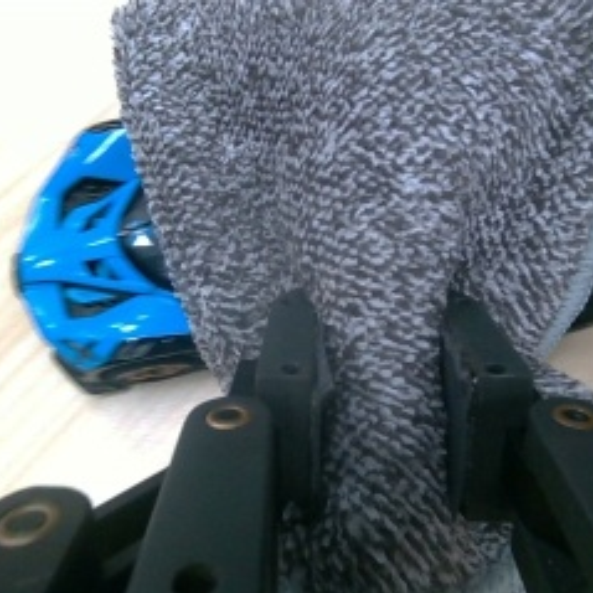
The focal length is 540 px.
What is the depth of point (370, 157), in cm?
8.4
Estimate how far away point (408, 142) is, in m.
0.083
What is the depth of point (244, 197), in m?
0.095
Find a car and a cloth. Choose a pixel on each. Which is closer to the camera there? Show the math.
Car: pixel (93, 279), depth ≈ 13.1 cm
Cloth: pixel (378, 187), depth ≈ 8.3 cm
Comparison: 8.3 < 13.1
Answer: cloth
